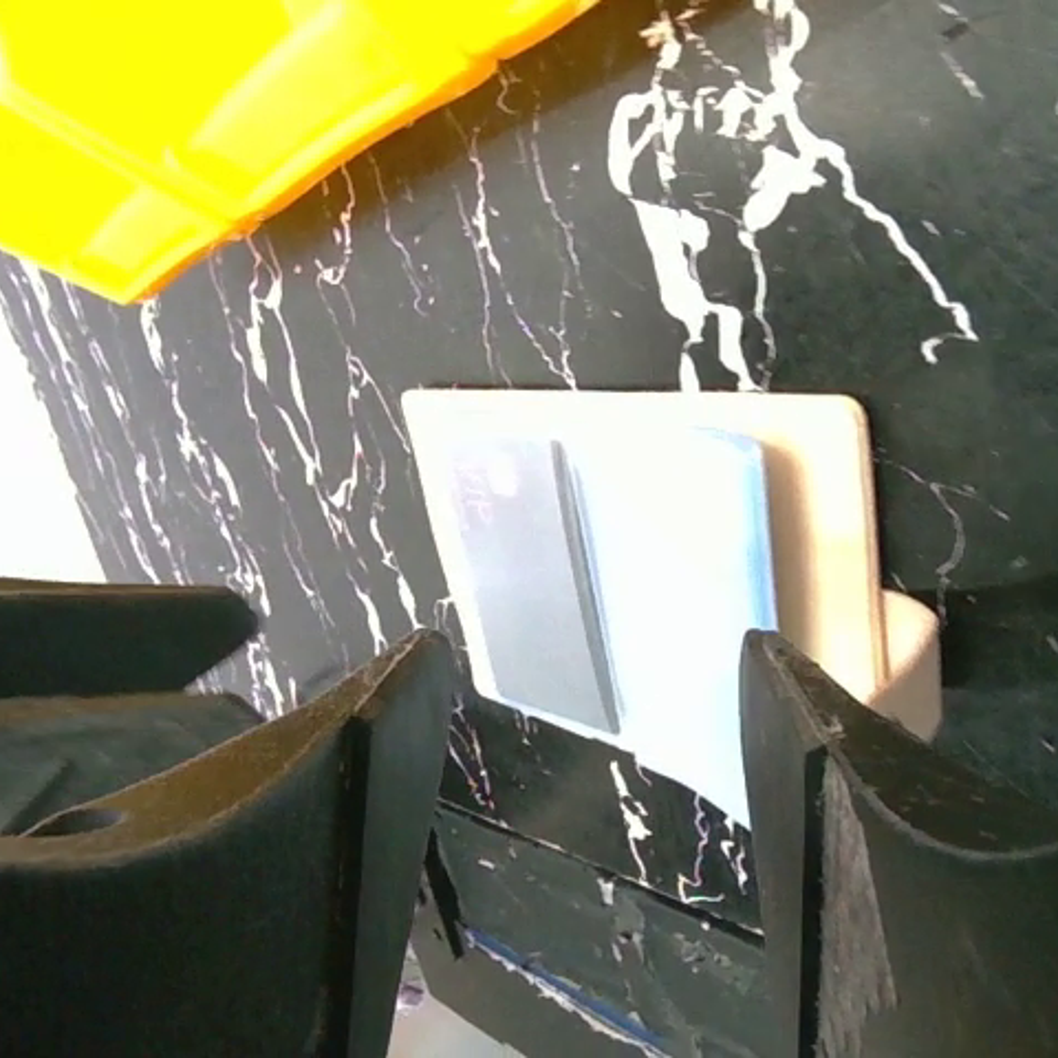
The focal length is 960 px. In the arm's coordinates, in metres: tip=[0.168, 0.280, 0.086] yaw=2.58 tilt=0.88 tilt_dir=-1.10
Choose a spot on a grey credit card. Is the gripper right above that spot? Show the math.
Grey credit card: at (516, 512)
Spot straight below the gripper: (829, 525)
Gap right in the picture ≈ -0.097 m
Gap up in the picture ≈ -0.028 m
Picture right, in the arm's axes = (cos(yaw), sin(yaw)) = (cos(2.58), sin(2.58)) = (-0.846, 0.533)
Picture up, in the arm's axes = (-sin(yaw), cos(yaw)) = (-0.533, -0.846)
Move = gap right × picture right + gap up × picture up = -0.097 × (-0.846, 0.533) + (-0.028) × (-0.533, -0.846) = (0.097, -0.028) m
Target = tip + move = (0.168, 0.280) + (0.097, -0.028) = (0.265, 0.252) m
Distance to move = √(0.097² + (-0.028)²) = 0.101 m
Lined up (within 0.02 m)? 0.101 ≥ 0.02, so no
